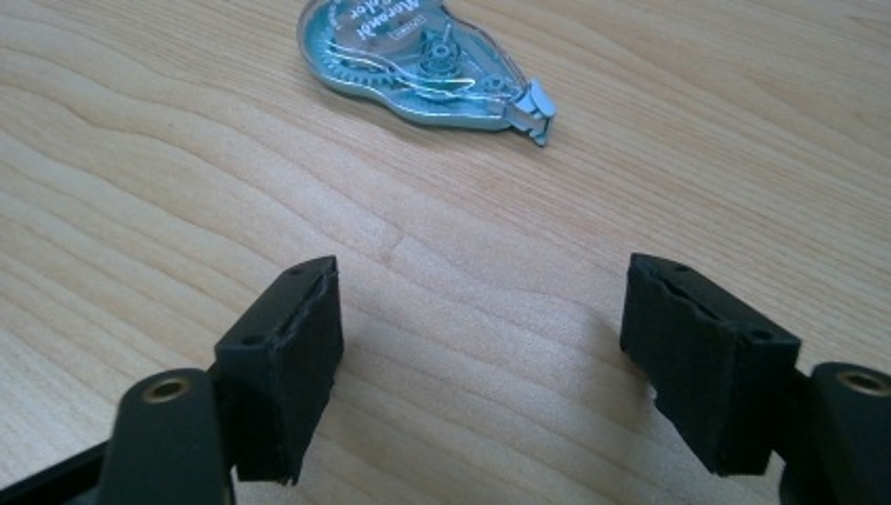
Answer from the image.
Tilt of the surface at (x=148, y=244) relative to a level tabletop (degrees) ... 0
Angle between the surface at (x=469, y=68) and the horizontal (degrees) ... 13
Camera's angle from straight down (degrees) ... 31
